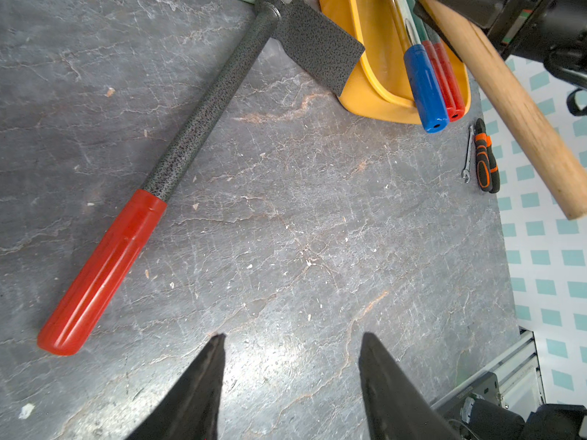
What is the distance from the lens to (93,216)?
191mm

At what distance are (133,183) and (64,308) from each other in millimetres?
97

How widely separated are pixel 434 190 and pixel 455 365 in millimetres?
272

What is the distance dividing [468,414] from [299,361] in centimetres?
31.6

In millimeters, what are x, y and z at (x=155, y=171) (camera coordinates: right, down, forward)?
(-111, -37, 195)

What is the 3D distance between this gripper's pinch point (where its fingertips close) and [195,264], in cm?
15.6

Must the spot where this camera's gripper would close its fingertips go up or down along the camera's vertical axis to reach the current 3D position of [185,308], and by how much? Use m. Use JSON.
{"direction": "down", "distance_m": 0.024}

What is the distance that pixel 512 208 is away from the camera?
0.594 m

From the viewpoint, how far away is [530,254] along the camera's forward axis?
0.569 metres

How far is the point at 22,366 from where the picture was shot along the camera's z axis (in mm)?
163

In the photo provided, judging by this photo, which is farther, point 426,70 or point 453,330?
point 453,330

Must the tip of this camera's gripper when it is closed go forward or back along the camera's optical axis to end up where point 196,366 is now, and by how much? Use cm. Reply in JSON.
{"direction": "back", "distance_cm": 1.9}

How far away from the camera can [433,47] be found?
32.5 centimetres

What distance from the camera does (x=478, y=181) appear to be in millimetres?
529

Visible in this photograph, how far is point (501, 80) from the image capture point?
0.208m

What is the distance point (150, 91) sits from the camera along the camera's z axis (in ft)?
0.727

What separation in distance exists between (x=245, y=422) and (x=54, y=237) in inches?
8.50

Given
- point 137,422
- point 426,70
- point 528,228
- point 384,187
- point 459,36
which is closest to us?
point 137,422

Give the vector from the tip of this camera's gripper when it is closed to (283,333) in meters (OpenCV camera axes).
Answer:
(-0.010, 0.063, 0.164)

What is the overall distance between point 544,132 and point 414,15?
9.89 inches

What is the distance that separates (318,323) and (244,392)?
0.099 meters

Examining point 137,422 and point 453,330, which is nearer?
point 137,422

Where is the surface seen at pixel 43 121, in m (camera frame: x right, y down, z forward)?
(-0.188, -0.070, 0.181)

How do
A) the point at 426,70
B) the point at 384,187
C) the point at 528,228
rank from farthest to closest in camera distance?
the point at 528,228, the point at 384,187, the point at 426,70

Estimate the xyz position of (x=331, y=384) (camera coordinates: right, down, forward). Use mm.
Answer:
(43, 174, 283)

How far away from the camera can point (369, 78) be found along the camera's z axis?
10.69 inches
